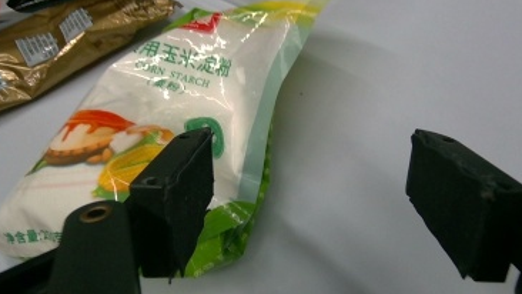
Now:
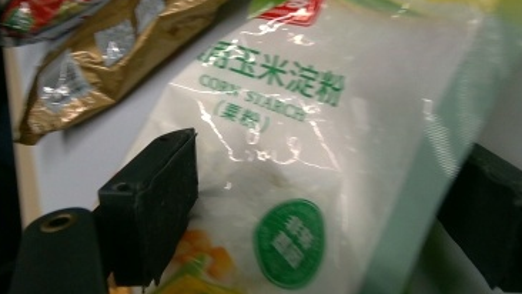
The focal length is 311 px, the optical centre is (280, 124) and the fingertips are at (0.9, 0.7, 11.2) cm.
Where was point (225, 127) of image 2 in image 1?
[155, 91]
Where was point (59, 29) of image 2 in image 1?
out of view
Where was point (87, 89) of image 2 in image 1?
[2, 85]
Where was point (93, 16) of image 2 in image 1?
out of view
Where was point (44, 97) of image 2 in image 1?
out of view
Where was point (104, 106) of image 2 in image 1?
[20, 101]
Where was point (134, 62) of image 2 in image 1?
[59, 64]
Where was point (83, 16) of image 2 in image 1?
out of view
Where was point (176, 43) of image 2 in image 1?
[98, 54]
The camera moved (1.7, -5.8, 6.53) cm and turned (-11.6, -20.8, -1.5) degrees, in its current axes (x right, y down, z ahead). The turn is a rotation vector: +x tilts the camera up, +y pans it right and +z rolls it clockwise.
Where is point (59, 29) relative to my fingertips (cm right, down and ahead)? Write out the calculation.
Match in image 1: out of view, so can't triangulate
Estimated depth ≈ 26.6 cm
Right of the camera ≈ -19.2 cm
Down from the camera ≈ -8.2 cm
From the fingertips = (right, down, depth) − fingertips = (-19.2, -8.2, 26.6) − (0.9, 0.7, 11.2) = (-20.1, -8.9, 15.4) cm
Between the fingers? no
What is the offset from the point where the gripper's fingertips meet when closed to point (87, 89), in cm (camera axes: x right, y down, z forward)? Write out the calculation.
Match in image 1: (2, 85)
Lens distortion: small
Corrected for the turn = (2, 85) rotated by (11.6, 20.8, 1.5) degrees = (155, 28)
Parallax in x = 155 − 87 = 68 px
Pixels from centre = 155 − 280 = -125 px
Depth = (focal length × move right − pixels from centre × move ahead) ÷ parallax = (311 × 1.7 − (-125) × 6.53) ÷ 68 = (528.7 − (-816.25)) ÷ 68 = 1344.95 ÷ 68 = 19.8 cm
Right of the camera = (x − centre x) × depth ÷ focal length = (87 − 280) × 19.8 ÷ 311 = -12.3 cm
Down from the camera = (y − centre y) × depth ÷ focal length = (89 − 124) × 19.8 ÷ 311 = -2.2 cm
From the fingertips = (right, down, depth) − fingertips = (-12.3, -2.2, 19.8) − (0.9, 0.7, 11.2) = (-13.2, -2.9, 8.6) cm
Between the fingers? no
